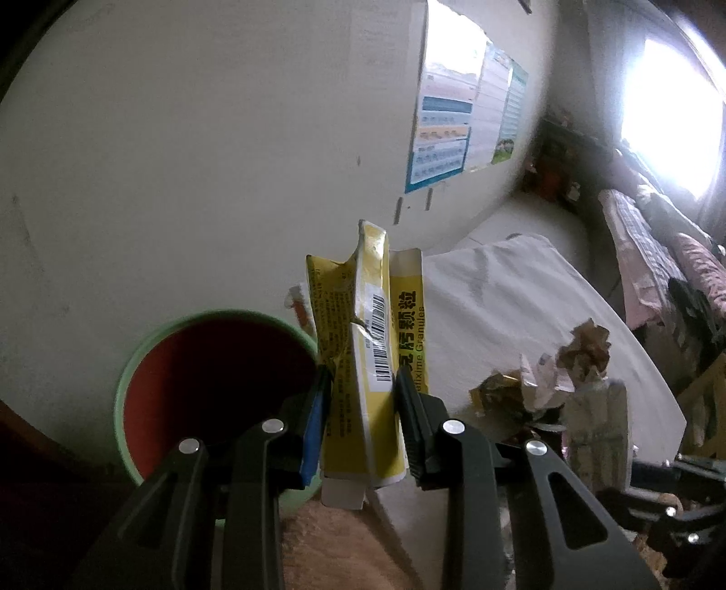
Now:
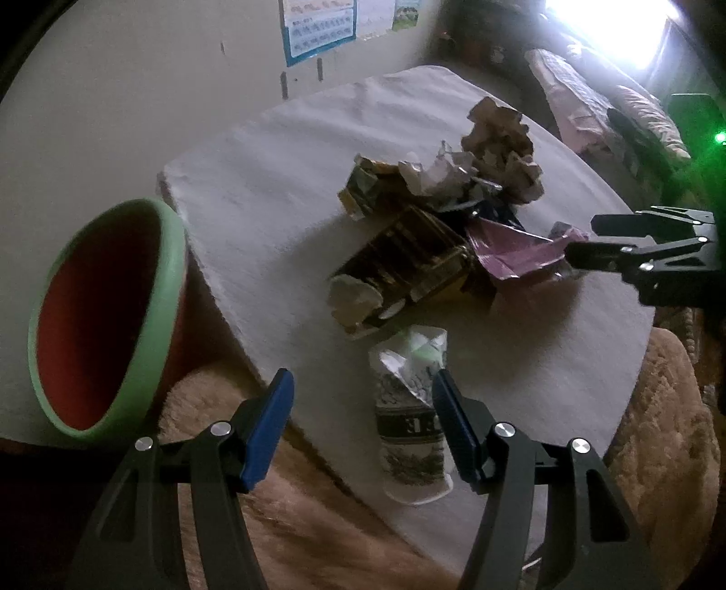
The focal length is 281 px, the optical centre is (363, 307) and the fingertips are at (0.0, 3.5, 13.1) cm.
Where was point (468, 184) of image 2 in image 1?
[562, 403]
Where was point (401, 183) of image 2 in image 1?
[518, 397]
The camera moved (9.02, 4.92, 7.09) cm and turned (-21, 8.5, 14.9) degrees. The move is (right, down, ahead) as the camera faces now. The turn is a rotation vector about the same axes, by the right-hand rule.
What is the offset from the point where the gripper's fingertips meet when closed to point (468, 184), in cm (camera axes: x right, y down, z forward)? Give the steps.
Same point in image 1: (562, 403)
Lens distortion: too large to triangulate
Depth by eye ≈ 17.1 cm
Right of the camera ≈ 7.2 cm
Down from the camera ≈ -8.5 cm
Offset = (right, down, depth) - fingertips = (7.2, -8.5, 17.1) - (0.0, 3.5, 13.1) = (7.2, -12.0, 4.0) cm
Is that point where the fingertips would close? no
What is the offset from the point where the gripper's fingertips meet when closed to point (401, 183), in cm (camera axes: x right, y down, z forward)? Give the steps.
Same point in image 1: (518, 397)
Lens distortion: too large to triangulate
Depth by eye ≈ 18.8 cm
Right of the camera ≈ 2.8 cm
Down from the camera ≈ -9.0 cm
Offset = (right, down, depth) - fingertips = (2.8, -9.0, 18.8) - (0.0, 3.5, 13.1) = (2.8, -12.5, 5.7) cm
Is that point where the fingertips would close? no
